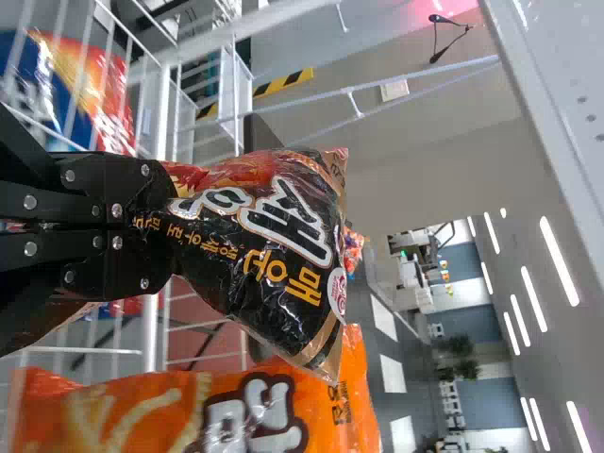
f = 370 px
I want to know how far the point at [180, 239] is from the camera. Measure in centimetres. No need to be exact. 14 centimetres
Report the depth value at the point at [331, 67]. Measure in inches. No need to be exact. 75 inches
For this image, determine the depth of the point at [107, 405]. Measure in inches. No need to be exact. 9 inches
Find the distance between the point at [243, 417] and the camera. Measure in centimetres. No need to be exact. 21 centimetres
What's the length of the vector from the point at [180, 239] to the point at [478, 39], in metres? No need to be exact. 1.76 metres
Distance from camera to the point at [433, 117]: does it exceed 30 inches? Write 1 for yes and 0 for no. 1
